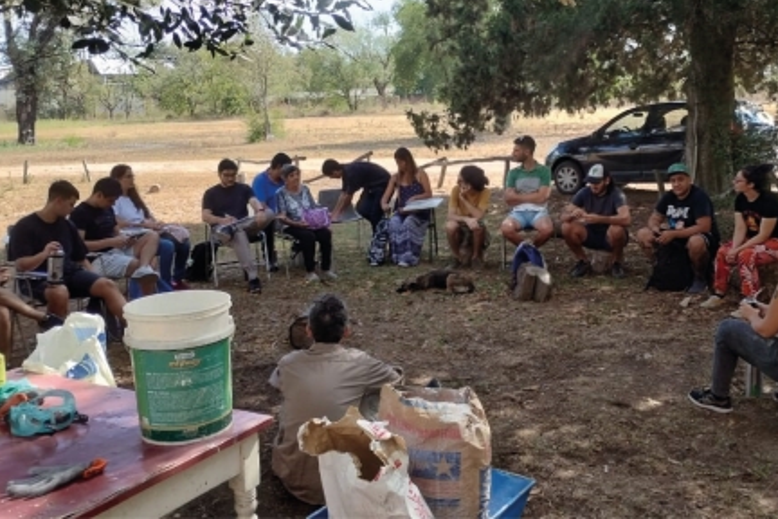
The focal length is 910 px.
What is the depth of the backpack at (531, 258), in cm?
714.8
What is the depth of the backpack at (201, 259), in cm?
786.7
